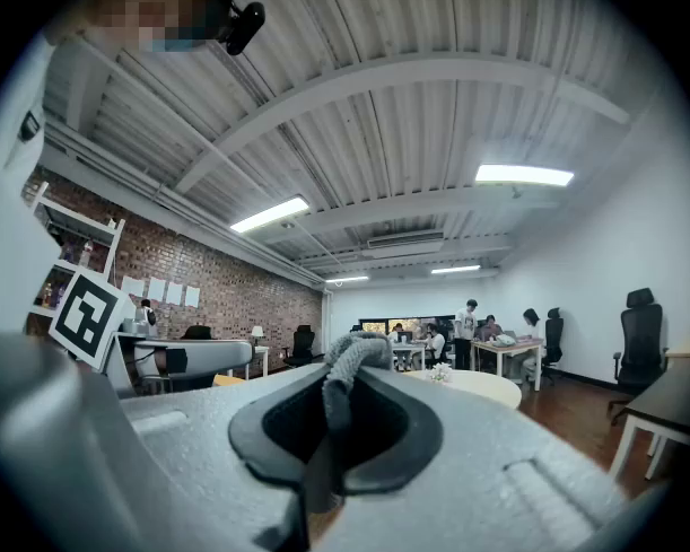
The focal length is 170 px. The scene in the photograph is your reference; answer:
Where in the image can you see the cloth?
[347,361]

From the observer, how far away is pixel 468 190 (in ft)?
6.491

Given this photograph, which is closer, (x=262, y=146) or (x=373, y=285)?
(x=262, y=146)

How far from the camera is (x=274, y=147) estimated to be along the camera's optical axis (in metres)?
1.537

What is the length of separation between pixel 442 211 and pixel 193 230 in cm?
375.0

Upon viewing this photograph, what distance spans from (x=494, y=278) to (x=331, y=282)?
16.663ft

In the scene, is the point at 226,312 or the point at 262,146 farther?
the point at 226,312

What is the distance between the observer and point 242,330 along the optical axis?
9.555ft

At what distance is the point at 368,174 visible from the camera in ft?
6.456

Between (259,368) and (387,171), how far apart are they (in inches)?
160.40

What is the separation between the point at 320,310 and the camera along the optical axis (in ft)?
19.509

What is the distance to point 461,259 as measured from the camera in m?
4.545

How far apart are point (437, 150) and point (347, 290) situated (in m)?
4.841

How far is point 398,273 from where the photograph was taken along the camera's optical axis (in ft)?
17.089

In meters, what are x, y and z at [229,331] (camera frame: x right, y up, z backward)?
(-2.079, -0.995, -2.643)

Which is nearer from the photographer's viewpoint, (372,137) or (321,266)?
(372,137)

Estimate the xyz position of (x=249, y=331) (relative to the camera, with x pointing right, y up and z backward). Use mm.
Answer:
(-1930, -1111, -3064)

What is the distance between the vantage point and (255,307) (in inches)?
131.05
